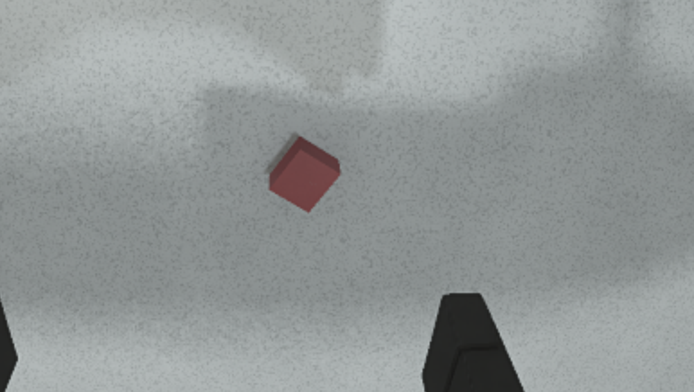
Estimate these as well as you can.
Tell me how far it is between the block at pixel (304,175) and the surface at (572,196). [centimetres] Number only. 12.0
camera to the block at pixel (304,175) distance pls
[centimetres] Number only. 24.2
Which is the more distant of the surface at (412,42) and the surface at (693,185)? surface at (693,185)
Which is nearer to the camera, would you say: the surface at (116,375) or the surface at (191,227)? surface at (191,227)
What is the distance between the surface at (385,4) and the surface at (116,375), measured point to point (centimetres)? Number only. 22.5
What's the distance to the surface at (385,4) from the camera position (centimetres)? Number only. 22.1
